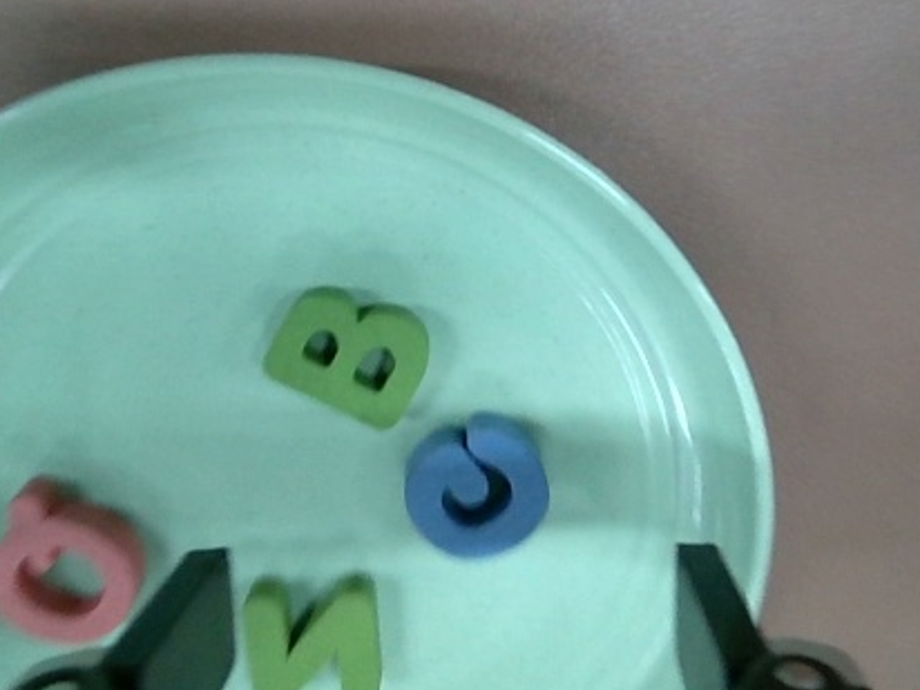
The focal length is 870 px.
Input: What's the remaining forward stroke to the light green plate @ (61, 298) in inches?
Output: approx. 0.7 inches
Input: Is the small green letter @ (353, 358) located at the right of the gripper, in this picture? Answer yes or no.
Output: no
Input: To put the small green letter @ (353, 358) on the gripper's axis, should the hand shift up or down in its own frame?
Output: up
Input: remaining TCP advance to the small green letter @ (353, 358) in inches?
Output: approx. 0.7 inches
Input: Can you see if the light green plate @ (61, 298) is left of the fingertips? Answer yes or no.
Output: yes
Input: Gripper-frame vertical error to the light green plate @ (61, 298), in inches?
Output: up by 1.9 inches
